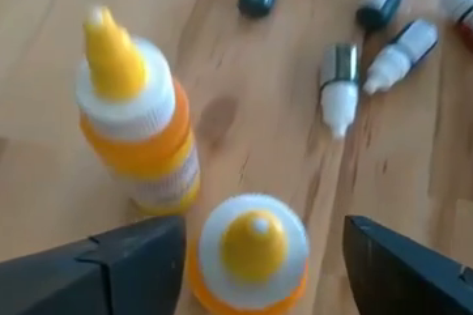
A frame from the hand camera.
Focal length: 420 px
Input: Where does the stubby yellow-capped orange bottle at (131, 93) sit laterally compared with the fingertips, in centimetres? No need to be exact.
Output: 4 centimetres left
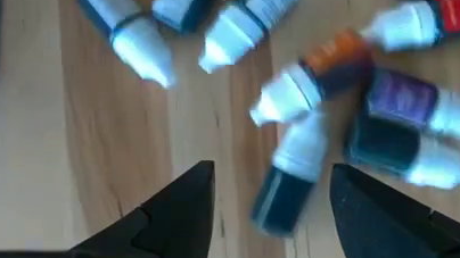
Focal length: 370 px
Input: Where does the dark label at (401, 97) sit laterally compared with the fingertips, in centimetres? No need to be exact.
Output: 4 centimetres right
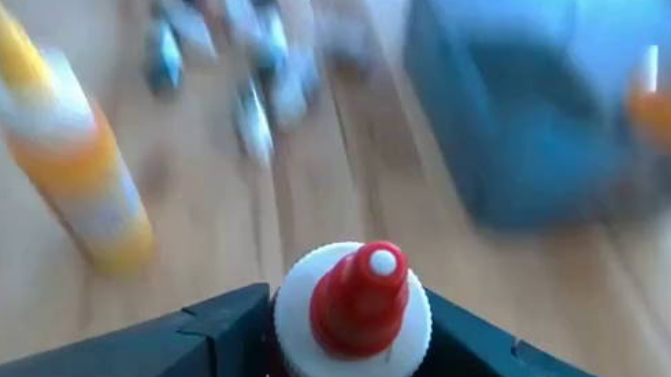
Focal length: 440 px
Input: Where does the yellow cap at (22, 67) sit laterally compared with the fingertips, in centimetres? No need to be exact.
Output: 9 centimetres left
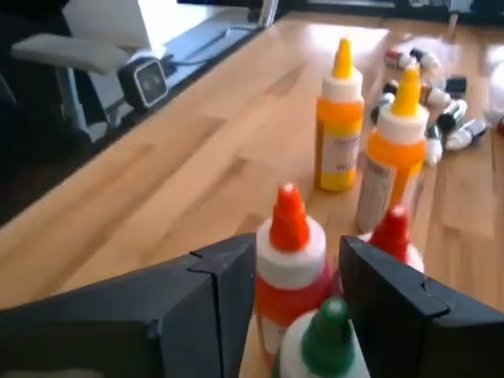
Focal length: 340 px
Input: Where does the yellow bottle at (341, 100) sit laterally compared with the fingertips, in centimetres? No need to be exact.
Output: 4 centimetres right
